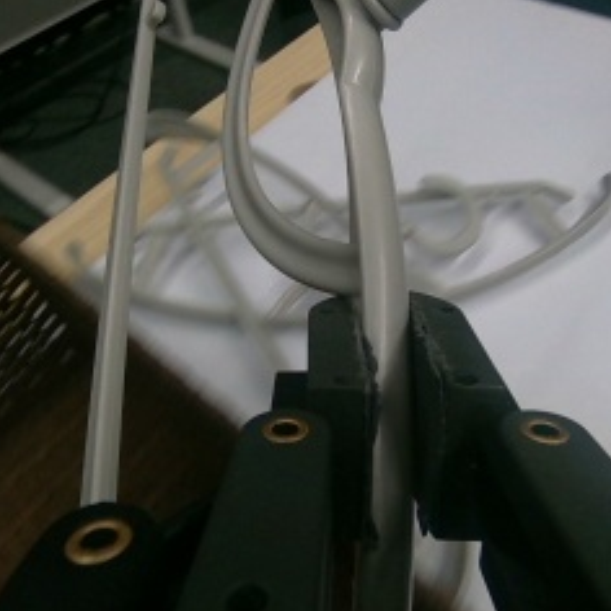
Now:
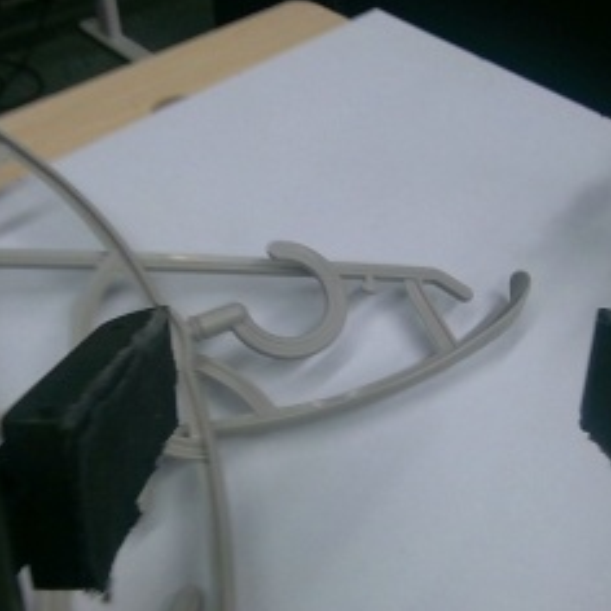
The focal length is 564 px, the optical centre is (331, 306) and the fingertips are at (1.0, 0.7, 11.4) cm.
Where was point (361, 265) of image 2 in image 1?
[488, 185]
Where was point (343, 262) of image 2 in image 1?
[475, 185]
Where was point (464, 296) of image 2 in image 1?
[567, 198]
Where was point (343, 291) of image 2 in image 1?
[477, 206]
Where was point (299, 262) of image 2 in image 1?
[442, 191]
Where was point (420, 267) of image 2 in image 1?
[533, 182]
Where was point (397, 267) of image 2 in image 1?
[515, 184]
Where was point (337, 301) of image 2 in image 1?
[475, 213]
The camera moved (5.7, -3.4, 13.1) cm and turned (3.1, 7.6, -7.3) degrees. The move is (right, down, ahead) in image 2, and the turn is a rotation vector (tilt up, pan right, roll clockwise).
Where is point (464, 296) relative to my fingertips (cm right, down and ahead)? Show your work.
Same point in image 1: (567, 198)
Lens distortion: small
Corrected for the turn = (567, 198) rotated by (-3.1, -7.6, 7.3) degrees = (491, 258)
Shift in y = 258 − 296 = -38 px
Pixels from centre = 258 − 306 = -48 px
Depth = (focal length × move down − pixels from centre × move ahead) / shift = (564 × (-3.4) − (-48) × 13.1) / (-38) = (-1917.6 − (-628.8)) / (-38) = -1288.8 / (-38) = 33.9 cm
Right of the camera = (x − centre x) × depth / focal length = (464 − 331) × 33.9 / 564 = 8.0 cm
Down from the camera = (y − centre y) × depth / focal length = (296 − 306) × 33.9 / 564 = -0.6 cm
From the fingertips = (right, down, depth) − fingertips = (8.0, -0.6, 33.9) − (1.0, 0.7, 11.4) = (7.0, -1.3, 22.5) cm
Between the fingers? no
